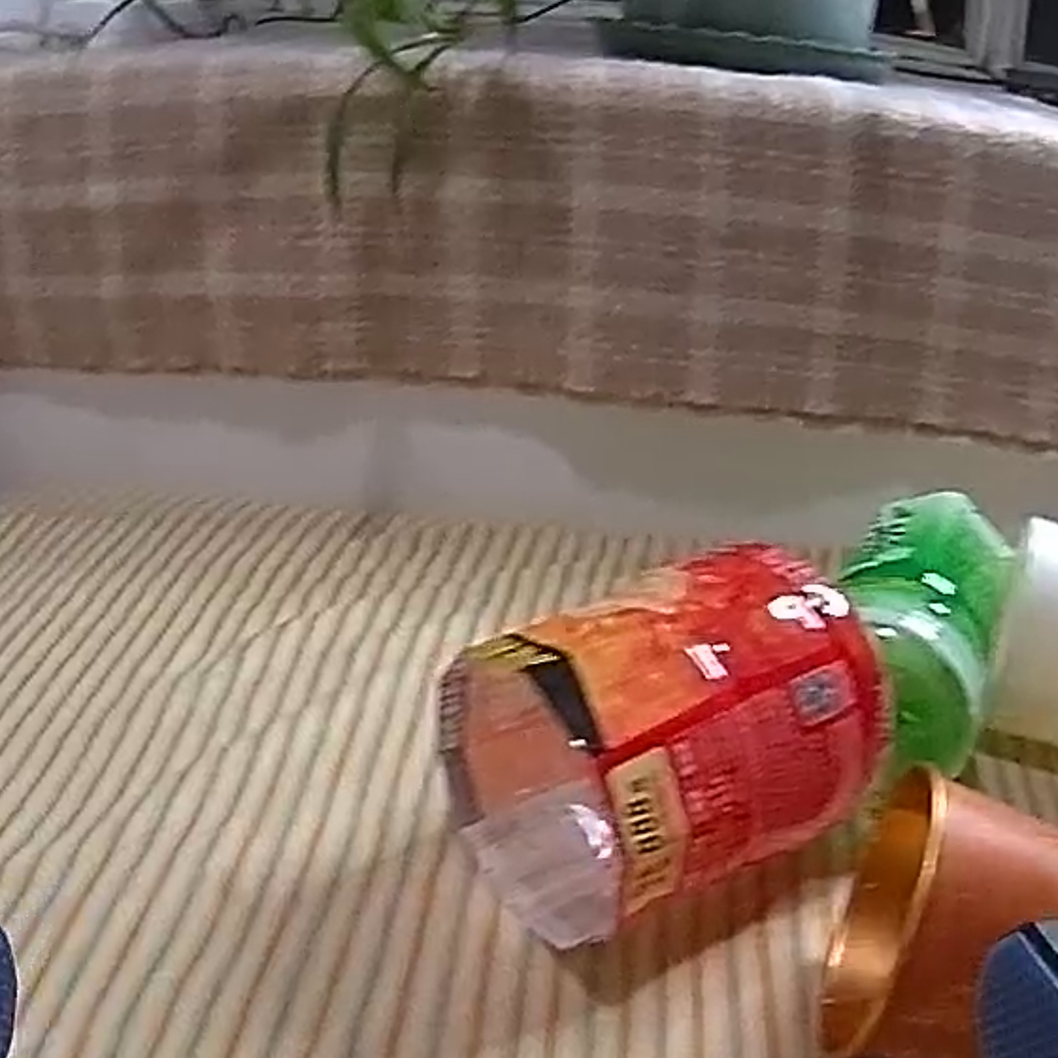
Printing this photo line by line beginning at the top, would the red cup located at (664, 740) start printing earlier than the sill located at (674, 249)? Answer in JSON.
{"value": "no"}
If you ran a tape measure from the lens to each object, which of the red cup located at (664, 740) or the sill located at (674, 249) would give the larger reading? Answer in JSON.
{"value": "the sill"}
If a banner gradually covered the image from the bottom up, which of the red cup located at (664, 740) or the sill located at (674, 249) would be hidden first? Answer in JSON.
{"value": "the red cup"}
If the camera fired its flash, would the red cup located at (664, 740) catch more of that light than the sill located at (674, 249)? Answer in JSON.
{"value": "yes"}
